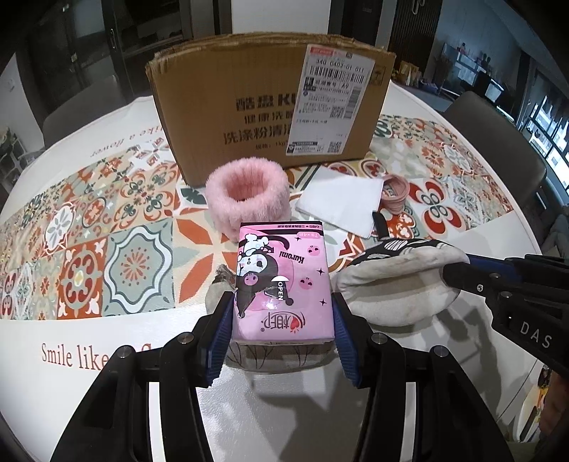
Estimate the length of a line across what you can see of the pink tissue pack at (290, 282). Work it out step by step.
Actual span ≈ 4.8 cm
Opposite edges: (236, 283), (329, 282)
Apparent span = √((329 - 236)² + (283 - 282)²) = 93 px
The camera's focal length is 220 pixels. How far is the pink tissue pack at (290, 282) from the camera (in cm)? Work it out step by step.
Depth = focal length × actual span / apparent span = 220 × 4.8 / 93 = 11.4 cm
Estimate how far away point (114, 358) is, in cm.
5.5
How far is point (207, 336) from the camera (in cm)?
7.6
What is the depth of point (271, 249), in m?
0.119
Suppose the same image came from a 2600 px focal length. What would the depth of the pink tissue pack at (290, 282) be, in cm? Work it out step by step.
Depth = focal length × actual span / apparent span = 2600 × 4.8 / 93 = 134.2 cm
